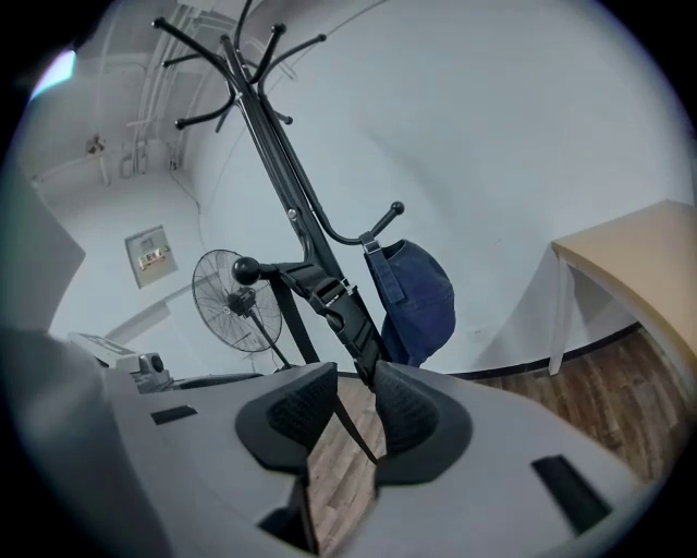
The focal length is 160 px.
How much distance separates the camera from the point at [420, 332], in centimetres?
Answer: 23.1 centimetres
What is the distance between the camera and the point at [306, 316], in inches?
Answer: 49.9 inches
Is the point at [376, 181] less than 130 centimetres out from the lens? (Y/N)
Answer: Y
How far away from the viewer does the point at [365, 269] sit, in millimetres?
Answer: 849 millimetres
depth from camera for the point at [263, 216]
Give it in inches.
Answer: 40.6 inches
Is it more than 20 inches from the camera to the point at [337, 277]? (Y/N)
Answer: N
